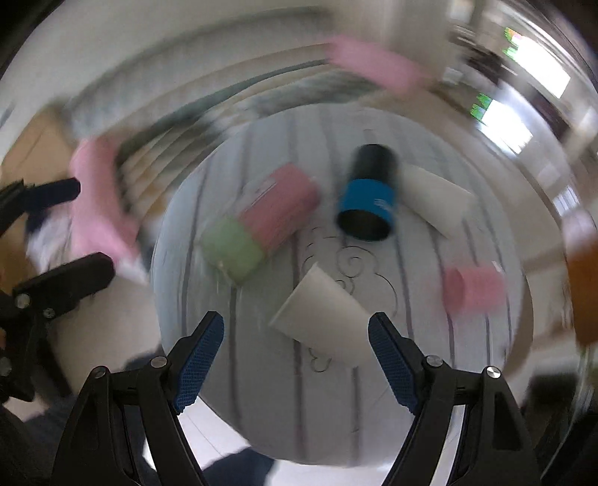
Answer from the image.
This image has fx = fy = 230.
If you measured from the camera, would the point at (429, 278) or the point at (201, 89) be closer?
The point at (429, 278).
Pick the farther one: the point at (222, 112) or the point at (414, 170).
The point at (222, 112).
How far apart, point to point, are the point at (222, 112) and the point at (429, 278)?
41.9 inches.
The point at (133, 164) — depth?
30.6 inches.
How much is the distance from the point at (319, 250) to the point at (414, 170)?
6.4 inches.
